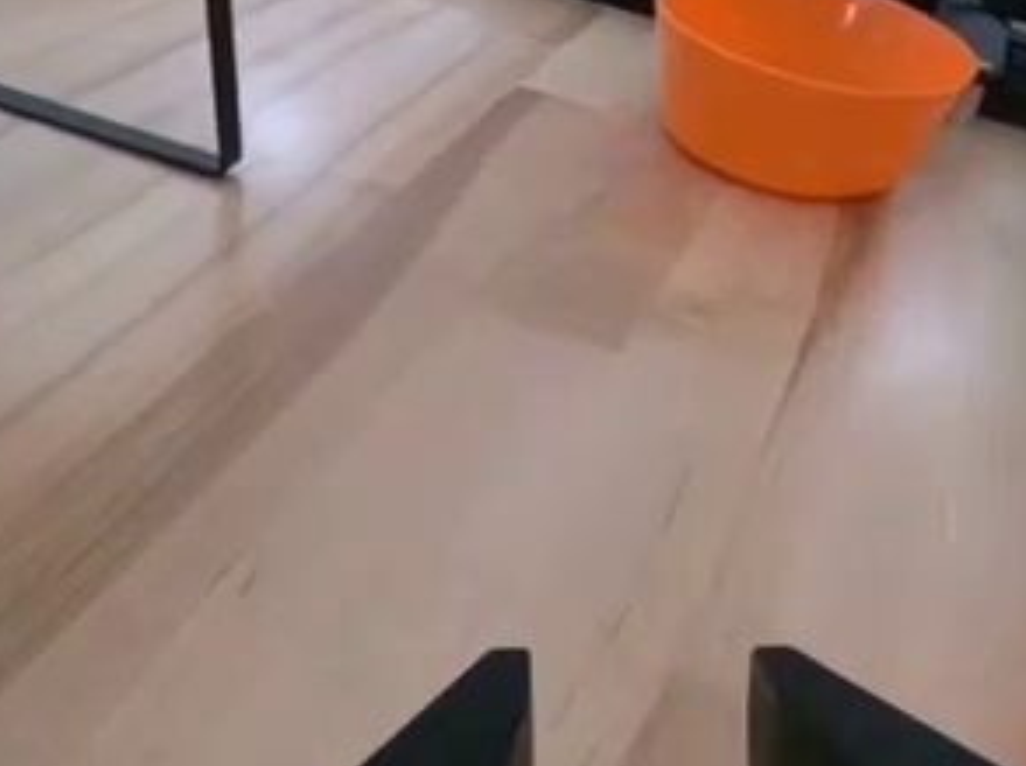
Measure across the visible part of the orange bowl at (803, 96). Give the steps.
Real span ≈ 10.2 cm
Edges: (660, 44), (939, 124)
Span in pixels = √((939 − 660)² + (124 − 44)²) = 290 px
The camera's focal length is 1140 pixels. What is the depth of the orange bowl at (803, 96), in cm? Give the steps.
Depth = focal length × real span ÷ span in pixels = 1140 × 10.2 ÷ 290 = 40.1 cm
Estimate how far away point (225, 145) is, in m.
0.353
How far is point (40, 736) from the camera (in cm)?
20.4
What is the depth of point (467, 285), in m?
0.335
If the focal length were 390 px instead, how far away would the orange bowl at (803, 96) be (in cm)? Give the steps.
Depth = focal length × real span ÷ span in pixels = 390 × 10.2 ÷ 290 = 13.7 cm
